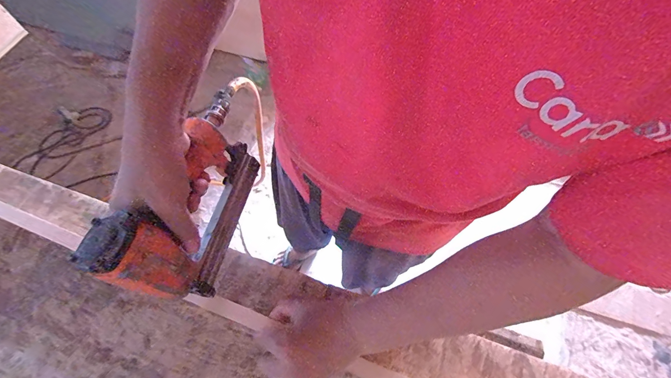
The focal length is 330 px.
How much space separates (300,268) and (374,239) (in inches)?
32.55

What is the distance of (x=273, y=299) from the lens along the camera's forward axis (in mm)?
469

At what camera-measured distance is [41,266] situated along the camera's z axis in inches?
19.25

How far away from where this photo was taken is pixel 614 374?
3.530 ft

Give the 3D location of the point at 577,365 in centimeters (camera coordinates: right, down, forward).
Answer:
(85.0, 61.8, 112.4)

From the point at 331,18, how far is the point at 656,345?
1522mm

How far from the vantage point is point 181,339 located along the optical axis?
44.4cm

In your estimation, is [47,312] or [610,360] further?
[610,360]

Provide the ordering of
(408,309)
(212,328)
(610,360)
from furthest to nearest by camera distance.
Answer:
(610,360) → (212,328) → (408,309)

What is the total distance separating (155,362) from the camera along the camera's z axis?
0.431 m

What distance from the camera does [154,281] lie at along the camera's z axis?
330 mm

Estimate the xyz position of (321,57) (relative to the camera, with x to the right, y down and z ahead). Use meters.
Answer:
(-0.017, -0.162, 0.405)

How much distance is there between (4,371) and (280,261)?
0.882 meters

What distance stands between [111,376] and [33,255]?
0.738 ft

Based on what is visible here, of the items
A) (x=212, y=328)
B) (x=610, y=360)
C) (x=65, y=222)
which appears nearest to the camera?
(x=212, y=328)

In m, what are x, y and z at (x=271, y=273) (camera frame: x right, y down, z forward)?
(-0.094, 0.125, 0.486)

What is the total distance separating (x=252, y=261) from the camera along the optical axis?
1.625 feet

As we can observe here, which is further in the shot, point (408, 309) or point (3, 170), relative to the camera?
point (3, 170)

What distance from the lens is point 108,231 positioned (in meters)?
0.306

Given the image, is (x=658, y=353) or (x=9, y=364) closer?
(x=9, y=364)

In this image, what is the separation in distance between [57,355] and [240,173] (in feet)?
1.094

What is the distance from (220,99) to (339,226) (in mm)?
244

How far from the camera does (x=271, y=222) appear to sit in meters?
1.358
